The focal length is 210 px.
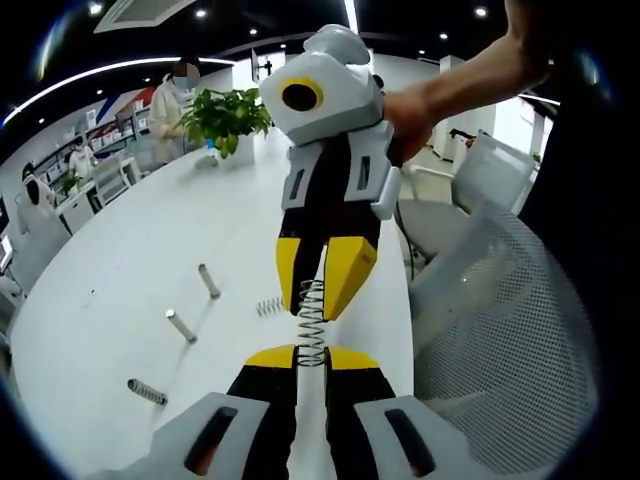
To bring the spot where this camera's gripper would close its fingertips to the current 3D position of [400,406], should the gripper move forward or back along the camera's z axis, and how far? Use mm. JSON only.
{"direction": "back", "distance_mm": 66}

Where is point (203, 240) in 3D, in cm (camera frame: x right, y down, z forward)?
(-21.9, -1.6, 37.9)

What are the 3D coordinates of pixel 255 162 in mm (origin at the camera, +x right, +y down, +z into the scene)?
(-233, -341, 769)

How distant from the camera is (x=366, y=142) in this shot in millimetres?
125

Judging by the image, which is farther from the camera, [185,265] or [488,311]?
[185,265]

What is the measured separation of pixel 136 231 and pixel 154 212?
0.099m

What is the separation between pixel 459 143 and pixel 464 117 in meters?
1.085

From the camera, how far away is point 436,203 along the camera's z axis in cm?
106.3

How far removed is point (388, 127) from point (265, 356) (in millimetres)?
153

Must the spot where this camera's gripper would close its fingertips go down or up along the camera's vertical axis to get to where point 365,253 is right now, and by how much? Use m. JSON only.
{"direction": "up", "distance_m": 0.056}

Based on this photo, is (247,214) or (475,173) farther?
(475,173)

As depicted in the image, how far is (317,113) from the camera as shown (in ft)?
0.400

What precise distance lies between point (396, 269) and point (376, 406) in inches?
11.10

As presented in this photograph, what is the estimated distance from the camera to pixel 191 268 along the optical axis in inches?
12.57

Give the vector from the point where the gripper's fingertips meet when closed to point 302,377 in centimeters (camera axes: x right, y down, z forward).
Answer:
(-1.6, 7.7, 7.7)

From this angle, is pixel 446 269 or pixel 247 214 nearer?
pixel 446 269

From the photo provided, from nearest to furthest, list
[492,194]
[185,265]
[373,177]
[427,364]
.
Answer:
[373,177], [427,364], [185,265], [492,194]

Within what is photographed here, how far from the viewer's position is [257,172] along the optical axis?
666 millimetres

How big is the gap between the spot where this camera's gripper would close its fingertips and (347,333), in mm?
130

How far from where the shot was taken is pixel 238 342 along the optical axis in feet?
0.732

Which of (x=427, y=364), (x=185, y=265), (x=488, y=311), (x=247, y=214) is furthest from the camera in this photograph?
(x=247, y=214)

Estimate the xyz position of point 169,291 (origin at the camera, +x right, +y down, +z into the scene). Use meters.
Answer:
(-0.233, 0.069, 0.278)

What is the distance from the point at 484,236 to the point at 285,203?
8.68 inches

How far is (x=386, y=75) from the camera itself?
3470mm

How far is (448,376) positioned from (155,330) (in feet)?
1.339

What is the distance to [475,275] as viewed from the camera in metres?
0.201

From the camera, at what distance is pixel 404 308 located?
25.5cm
